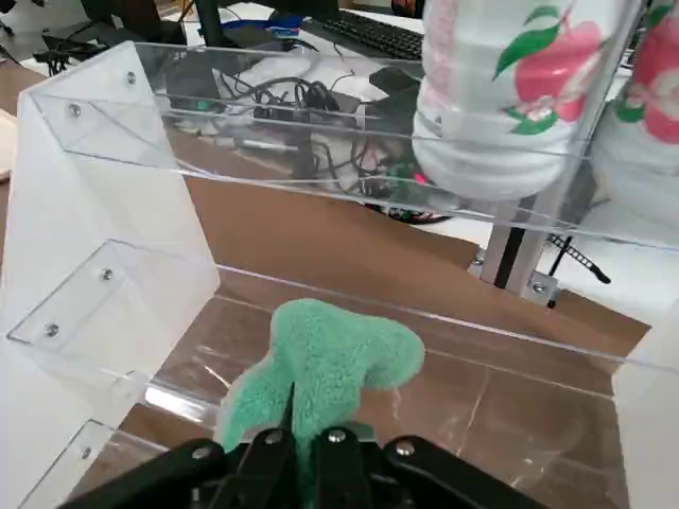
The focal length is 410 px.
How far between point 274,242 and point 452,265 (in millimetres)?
182

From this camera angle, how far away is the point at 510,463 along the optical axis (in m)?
0.268

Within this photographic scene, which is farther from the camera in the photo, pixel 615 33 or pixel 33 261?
pixel 33 261

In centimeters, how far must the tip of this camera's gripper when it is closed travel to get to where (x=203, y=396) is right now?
19.3

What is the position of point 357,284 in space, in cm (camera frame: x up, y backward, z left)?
(-2.6, -38.3, -1.5)

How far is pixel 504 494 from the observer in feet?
0.278

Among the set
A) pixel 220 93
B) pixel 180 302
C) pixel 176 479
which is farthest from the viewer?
pixel 180 302

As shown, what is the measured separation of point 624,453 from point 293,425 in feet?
0.855

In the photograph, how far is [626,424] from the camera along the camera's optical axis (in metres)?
0.271

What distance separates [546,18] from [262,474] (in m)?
0.141

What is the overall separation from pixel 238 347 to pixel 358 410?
0.114 m

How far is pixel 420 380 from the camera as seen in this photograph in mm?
314

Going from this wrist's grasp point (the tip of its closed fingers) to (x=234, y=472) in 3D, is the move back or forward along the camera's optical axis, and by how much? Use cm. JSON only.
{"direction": "back", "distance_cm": 5.6}

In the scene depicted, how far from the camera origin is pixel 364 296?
373 mm

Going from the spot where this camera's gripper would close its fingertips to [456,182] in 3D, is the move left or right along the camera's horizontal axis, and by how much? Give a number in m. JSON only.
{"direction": "right", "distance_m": 0.054}

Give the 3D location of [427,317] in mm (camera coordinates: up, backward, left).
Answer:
(-53, -352, -74)

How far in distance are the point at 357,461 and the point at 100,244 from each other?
0.224 meters

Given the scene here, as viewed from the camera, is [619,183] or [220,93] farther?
[220,93]

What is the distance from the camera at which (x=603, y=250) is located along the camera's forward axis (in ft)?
1.342

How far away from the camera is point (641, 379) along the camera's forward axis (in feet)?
0.870

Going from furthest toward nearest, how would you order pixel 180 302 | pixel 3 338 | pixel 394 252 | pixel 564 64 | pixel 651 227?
pixel 394 252
pixel 180 302
pixel 3 338
pixel 651 227
pixel 564 64

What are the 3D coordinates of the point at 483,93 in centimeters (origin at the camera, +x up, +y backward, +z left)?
(5.4, -13.6, -4.8)

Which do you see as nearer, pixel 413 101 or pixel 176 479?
pixel 176 479

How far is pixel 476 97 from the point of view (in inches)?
5.44

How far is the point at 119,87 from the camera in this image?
0.785ft

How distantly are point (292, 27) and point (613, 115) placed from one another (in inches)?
39.49

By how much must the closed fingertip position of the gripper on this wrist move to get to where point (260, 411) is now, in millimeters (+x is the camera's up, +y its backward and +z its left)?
(2, 16, 19)
